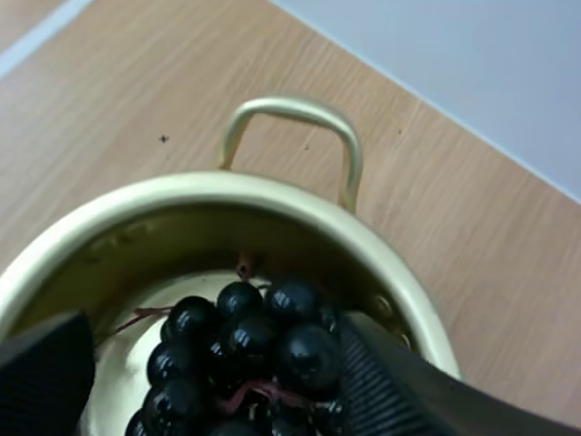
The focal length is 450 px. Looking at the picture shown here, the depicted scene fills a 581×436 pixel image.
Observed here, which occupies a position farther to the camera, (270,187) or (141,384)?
(141,384)

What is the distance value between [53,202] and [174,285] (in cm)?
8.2

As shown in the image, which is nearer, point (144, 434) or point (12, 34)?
point (144, 434)

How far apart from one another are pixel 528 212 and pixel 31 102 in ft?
0.946

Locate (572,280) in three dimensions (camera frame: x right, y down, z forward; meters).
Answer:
(0.149, 0.033, 0.244)

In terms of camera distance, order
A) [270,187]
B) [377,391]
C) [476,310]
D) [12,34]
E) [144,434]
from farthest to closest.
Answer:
[12,34] > [476,310] > [270,187] > [144,434] > [377,391]

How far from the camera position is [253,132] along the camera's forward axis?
0.254m

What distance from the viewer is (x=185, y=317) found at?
15.6 centimetres

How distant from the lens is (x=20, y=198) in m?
0.228

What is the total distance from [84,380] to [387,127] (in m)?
0.210

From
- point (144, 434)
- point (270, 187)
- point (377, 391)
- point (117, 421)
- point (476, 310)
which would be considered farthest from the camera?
point (476, 310)

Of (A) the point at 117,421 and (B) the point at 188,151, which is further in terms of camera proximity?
(B) the point at 188,151

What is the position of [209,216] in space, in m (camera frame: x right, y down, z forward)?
(-0.032, -0.001, 0.172)

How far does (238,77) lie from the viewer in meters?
0.265

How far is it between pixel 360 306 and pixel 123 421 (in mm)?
116

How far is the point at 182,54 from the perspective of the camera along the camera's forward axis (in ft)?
0.874

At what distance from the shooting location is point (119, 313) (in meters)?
0.203

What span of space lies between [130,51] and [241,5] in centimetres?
7.7

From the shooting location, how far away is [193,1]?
28.0cm

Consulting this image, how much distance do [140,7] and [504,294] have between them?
0.272m

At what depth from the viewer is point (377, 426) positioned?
0.089 meters

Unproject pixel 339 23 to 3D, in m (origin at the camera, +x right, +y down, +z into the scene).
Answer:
(0.031, -0.123, 0.280)

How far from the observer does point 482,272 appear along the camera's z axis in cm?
24.0
